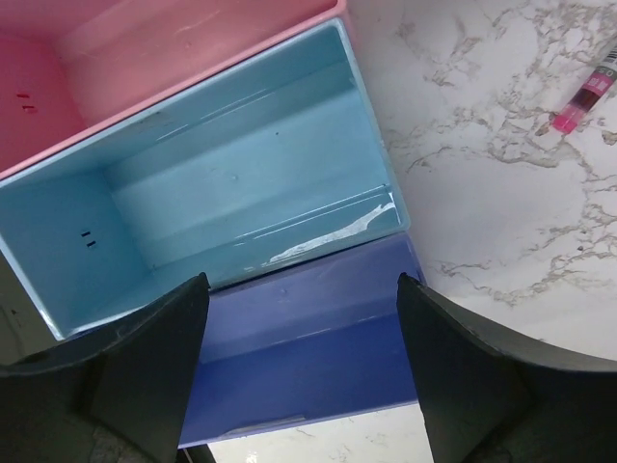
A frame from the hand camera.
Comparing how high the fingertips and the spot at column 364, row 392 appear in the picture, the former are higher.
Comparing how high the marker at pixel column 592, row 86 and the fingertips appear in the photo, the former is higher.
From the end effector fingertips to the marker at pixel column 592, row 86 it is 6.1 inches.
